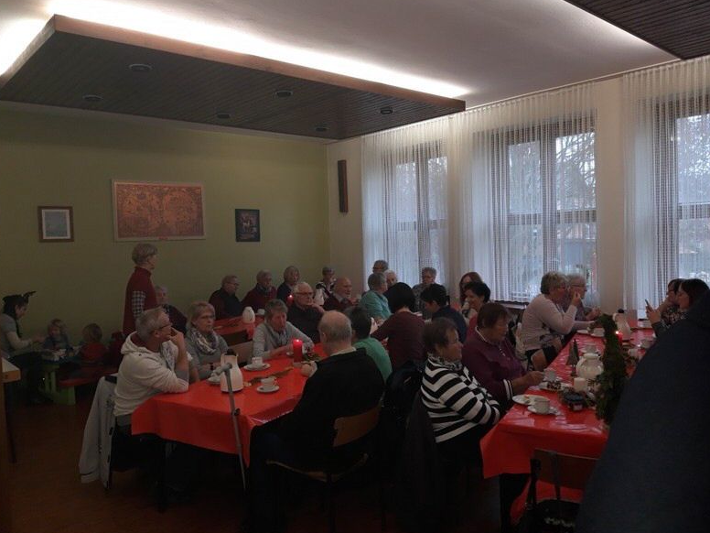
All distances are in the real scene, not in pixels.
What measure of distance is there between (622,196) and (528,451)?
4264 mm

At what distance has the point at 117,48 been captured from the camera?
151 inches

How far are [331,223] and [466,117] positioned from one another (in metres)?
3.09

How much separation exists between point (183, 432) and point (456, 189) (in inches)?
209

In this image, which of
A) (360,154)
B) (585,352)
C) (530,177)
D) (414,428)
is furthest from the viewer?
(360,154)

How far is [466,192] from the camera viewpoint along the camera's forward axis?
7149mm

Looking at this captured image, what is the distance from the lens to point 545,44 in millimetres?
4627

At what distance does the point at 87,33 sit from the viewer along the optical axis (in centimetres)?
358

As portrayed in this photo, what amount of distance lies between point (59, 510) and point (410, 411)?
92.3 inches

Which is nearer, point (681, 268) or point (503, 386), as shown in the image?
point (503, 386)

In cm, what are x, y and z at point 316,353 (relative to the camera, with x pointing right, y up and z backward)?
(-32, -71, -432)

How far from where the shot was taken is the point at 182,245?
7.53 metres

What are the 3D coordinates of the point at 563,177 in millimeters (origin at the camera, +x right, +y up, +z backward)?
(2445, 1048, -6243)

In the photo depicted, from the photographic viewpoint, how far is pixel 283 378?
3.63m

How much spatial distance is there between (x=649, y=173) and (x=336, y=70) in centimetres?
344

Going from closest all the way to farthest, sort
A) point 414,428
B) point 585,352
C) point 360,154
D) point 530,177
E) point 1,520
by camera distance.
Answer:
point 1,520 → point 414,428 → point 585,352 → point 530,177 → point 360,154

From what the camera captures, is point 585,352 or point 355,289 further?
point 355,289

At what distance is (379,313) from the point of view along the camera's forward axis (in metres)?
5.84

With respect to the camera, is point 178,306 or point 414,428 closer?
point 414,428

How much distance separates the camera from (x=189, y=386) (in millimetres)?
3493

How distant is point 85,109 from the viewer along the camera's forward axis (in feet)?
18.6

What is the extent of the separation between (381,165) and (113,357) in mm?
4603

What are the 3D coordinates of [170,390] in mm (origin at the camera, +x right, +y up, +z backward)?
(-1121, -754, -3225)
